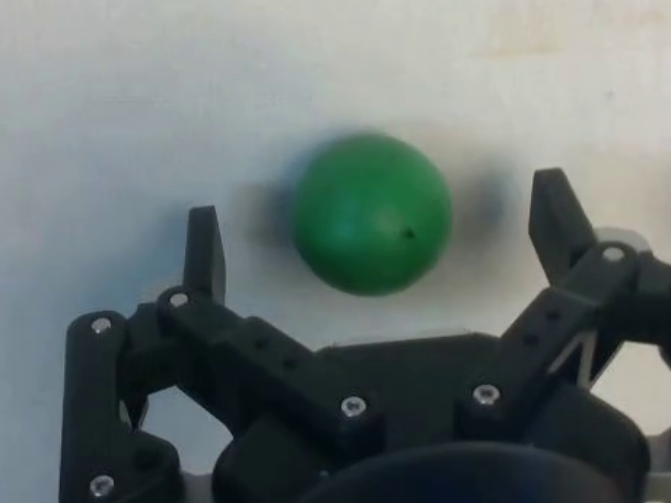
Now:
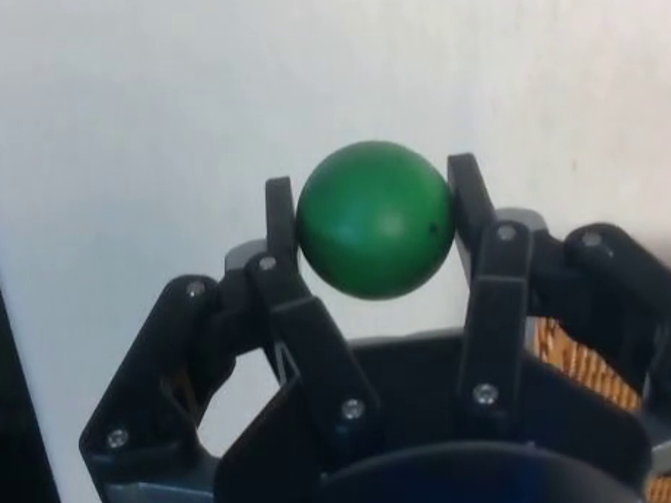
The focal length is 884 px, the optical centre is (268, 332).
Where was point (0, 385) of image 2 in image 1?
out of view
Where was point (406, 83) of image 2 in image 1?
hidden
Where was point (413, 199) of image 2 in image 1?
moved
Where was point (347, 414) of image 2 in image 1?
moved
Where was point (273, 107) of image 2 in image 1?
hidden
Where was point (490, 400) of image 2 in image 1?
moved
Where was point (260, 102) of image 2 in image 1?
hidden
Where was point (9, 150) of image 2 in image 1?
out of view
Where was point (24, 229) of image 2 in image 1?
out of view
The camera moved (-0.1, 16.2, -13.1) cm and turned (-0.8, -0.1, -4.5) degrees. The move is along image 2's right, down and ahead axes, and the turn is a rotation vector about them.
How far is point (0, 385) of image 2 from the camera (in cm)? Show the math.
Match in image 1: out of view, so can't triangulate
Depth ~ 161.0 cm
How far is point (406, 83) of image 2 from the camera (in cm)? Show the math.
Match in image 1: hidden, so can't triangulate
Depth ~ 44.7 cm
